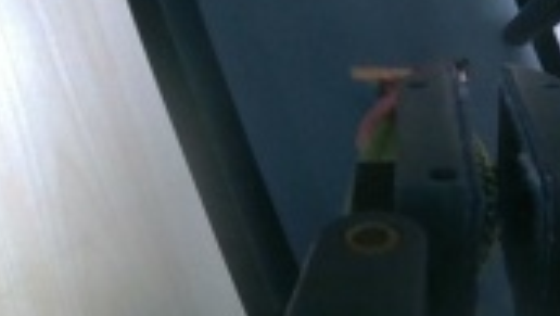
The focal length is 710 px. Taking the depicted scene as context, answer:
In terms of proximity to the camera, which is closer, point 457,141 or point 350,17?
point 457,141

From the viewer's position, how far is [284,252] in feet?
1.049

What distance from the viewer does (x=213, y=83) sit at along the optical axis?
1.045 feet

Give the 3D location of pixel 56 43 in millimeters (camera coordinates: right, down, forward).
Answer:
(-97, -52, 335)

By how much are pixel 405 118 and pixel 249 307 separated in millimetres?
246

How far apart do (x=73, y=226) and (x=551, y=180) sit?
0.968ft

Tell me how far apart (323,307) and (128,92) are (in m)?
0.279

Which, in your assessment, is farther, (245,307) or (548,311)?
(245,307)

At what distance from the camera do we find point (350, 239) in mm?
73

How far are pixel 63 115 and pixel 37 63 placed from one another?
0.026 metres

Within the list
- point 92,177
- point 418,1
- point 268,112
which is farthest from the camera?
point 92,177

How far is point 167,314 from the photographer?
33.7 centimetres

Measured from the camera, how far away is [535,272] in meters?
0.079

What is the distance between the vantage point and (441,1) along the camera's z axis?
0.291 metres

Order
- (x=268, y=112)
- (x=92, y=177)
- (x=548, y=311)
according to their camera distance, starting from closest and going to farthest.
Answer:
(x=548, y=311) < (x=268, y=112) < (x=92, y=177)

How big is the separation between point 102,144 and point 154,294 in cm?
7.1

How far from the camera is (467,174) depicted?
0.260 feet

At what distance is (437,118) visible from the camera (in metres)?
0.092

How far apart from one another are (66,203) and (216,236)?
0.070 m

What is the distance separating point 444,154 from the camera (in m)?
0.083

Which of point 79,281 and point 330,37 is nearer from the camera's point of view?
point 330,37

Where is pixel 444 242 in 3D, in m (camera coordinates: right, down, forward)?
(0.018, 0.009, 0.078)

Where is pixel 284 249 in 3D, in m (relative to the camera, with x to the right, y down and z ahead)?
(0.004, 0.039, 0.320)
